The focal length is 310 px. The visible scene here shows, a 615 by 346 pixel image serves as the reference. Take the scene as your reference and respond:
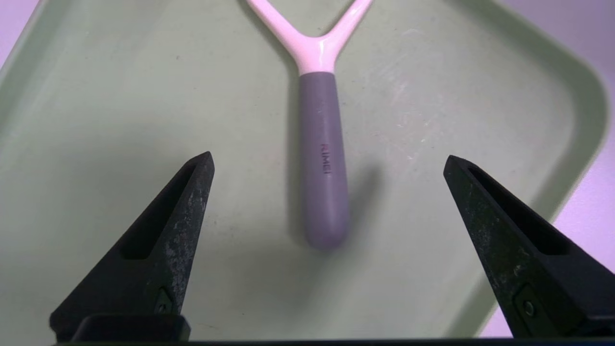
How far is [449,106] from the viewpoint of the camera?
164 mm

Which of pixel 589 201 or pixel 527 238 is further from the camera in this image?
pixel 589 201

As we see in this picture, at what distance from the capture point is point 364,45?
161 millimetres

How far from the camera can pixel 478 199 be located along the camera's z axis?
0.099 m

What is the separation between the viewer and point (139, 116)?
0.521 ft

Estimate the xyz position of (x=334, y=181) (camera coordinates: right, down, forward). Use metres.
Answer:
(0.013, 0.003, 0.146)

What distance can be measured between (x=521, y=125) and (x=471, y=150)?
3.1cm

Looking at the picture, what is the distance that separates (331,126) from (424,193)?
65 millimetres

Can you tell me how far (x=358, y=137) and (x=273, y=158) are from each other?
1.81 inches

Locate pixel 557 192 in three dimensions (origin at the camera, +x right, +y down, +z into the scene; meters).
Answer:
(0.137, 0.010, 0.168)

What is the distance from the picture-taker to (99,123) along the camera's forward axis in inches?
6.24

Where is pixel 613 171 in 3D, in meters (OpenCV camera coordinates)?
(0.170, -0.002, 0.170)

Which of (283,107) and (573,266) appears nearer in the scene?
(573,266)

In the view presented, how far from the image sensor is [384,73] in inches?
6.37

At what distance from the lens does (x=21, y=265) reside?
162 mm

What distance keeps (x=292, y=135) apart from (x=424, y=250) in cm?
9.5

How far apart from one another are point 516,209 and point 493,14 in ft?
0.408

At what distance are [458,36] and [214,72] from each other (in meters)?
0.129

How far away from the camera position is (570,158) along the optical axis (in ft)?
0.553

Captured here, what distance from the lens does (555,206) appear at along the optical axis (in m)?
0.167
